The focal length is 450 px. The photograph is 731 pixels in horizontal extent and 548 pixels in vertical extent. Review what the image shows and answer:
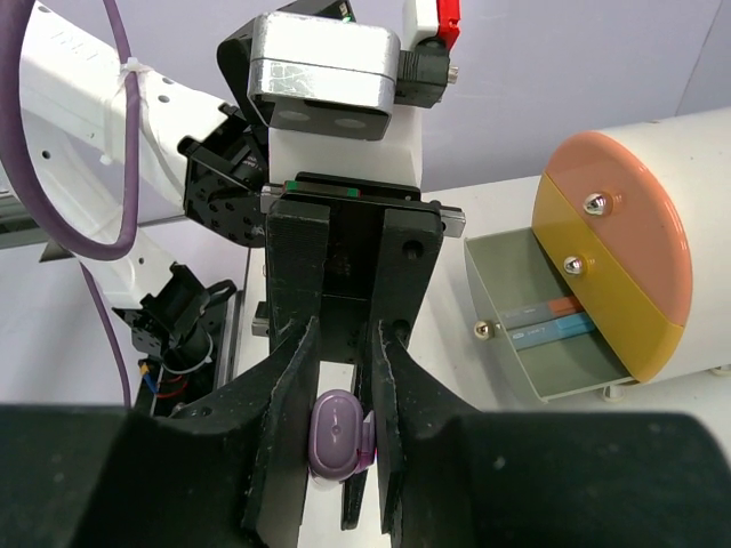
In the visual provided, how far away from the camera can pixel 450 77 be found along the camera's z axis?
5.20 inches

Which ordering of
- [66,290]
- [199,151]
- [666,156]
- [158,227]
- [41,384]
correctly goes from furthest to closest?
[158,227] → [66,290] → [41,384] → [666,156] → [199,151]

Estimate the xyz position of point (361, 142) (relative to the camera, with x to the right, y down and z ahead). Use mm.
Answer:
(-2, -50, 160)

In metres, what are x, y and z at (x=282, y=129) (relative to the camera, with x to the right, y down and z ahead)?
(-0.030, -0.054, 0.159)

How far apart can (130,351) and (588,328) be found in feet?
1.897

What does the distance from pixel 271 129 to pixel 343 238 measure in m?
0.047

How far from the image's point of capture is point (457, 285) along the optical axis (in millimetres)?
608

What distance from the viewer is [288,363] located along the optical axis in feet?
0.334

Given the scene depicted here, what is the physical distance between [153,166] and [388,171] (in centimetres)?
18.1

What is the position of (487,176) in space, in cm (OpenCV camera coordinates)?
(21.8, -18.8, 80.2)

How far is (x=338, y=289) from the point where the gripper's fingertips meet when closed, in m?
0.031

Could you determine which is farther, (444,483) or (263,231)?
(263,231)

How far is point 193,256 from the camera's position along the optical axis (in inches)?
28.09

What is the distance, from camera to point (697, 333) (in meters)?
0.334

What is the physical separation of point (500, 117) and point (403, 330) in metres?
0.651

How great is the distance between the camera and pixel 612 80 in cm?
69.4

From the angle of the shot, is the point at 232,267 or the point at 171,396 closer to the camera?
the point at 171,396

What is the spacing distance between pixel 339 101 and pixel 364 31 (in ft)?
0.066

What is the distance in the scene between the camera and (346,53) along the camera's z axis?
0.120m

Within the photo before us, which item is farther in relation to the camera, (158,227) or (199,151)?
(158,227)

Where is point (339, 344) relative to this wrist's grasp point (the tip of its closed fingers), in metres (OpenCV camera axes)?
(-0.004, 0.010, 0.035)

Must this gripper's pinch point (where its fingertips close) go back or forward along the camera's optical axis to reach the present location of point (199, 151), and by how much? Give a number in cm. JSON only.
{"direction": "forward", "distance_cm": 11.0}

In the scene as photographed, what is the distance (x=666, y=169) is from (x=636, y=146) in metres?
0.032

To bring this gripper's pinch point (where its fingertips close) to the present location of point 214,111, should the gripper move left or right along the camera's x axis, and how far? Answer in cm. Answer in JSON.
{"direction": "left", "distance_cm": 8.9}

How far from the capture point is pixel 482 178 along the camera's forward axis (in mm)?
805

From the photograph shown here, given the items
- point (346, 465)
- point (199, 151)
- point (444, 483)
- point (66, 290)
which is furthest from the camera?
point (66, 290)

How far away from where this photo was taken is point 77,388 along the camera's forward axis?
57.0 centimetres
